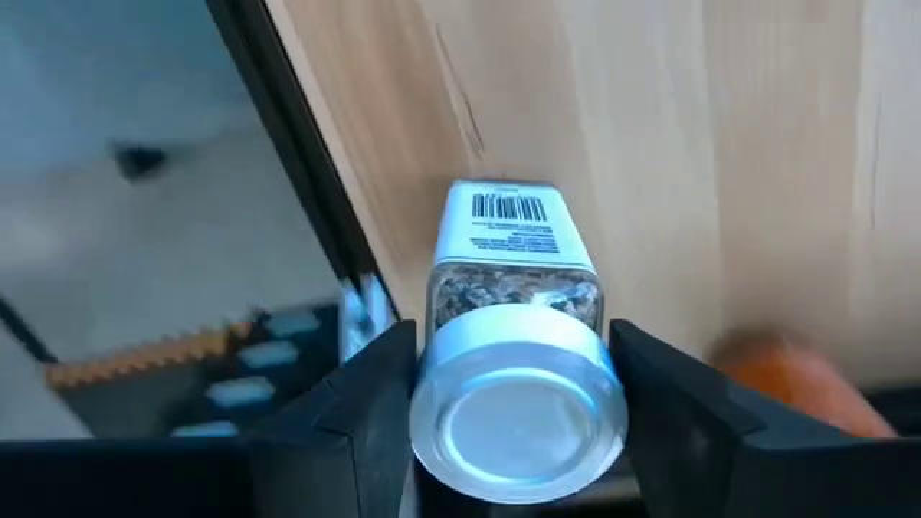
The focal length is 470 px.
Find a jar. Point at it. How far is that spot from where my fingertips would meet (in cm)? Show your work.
Where the fingertips would meet: at (514, 339), depth ≈ 10.9 cm
Jar: at (520, 405), depth ≈ 8.4 cm
Ahead = object depth - fingertip depth = 8.4 - 10.9 = -2.5 cm
Right of the fingertips ≈ -0.1 cm
Down from the fingertips ≈ 0.8 cm
Straight-line distance = √(ahead² + right² + down²) = √((-2.5)² + (-0.1)² + 0.8²) = 2.6 cm
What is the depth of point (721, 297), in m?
0.195
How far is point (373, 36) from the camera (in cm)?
16.3
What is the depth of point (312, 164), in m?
0.187
